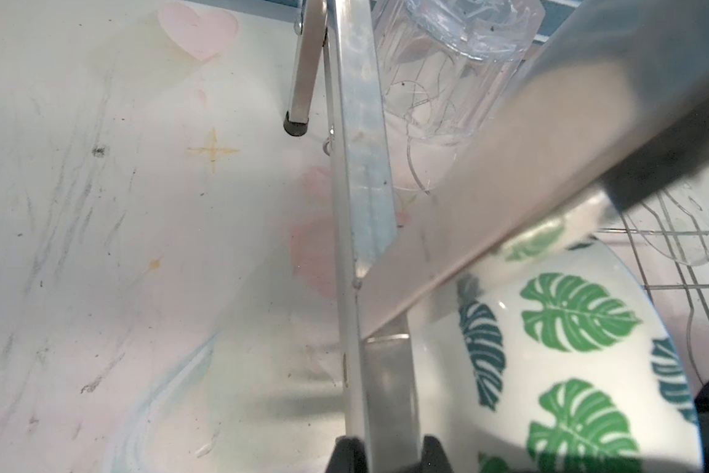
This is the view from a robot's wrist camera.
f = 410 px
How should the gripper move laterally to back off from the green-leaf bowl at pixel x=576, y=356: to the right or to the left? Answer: Left.
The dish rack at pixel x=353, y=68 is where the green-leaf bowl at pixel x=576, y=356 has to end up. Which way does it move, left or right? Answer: Left.
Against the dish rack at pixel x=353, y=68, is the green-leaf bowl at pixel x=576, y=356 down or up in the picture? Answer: Down.
